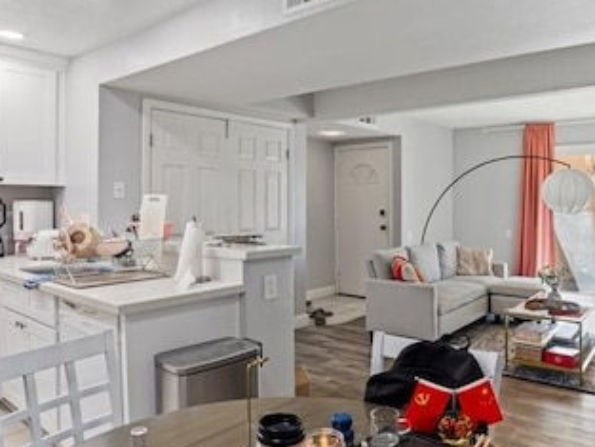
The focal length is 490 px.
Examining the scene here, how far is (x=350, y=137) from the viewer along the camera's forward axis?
6.66m

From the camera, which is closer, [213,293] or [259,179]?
[213,293]

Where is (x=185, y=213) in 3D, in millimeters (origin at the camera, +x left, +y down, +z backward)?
(939, -89, -4344)

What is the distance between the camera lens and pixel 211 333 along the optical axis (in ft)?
8.37

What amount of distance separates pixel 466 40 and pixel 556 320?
2.49 meters

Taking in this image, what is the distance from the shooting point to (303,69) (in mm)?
3174

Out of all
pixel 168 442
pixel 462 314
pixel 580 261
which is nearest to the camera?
pixel 168 442

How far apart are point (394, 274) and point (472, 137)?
364cm

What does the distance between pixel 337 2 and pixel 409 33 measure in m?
0.51

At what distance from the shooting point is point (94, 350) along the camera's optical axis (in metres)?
1.61

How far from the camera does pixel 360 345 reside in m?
4.65

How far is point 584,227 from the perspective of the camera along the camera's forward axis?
6.30 m

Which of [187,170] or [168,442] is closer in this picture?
[168,442]

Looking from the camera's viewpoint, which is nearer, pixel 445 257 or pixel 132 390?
pixel 132 390

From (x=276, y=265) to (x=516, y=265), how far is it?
5225 millimetres

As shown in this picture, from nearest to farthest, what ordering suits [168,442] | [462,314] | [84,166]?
[168,442] < [84,166] < [462,314]

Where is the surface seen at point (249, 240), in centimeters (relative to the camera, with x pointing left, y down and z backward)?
(42, 15, -466)

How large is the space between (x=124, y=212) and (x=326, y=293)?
3657 millimetres

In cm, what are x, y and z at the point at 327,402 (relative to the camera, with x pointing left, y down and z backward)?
(-10, 53, -149)

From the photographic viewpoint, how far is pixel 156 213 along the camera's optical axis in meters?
2.93

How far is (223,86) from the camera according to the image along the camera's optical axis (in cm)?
373

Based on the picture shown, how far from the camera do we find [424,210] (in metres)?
6.89

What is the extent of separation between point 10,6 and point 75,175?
1337mm
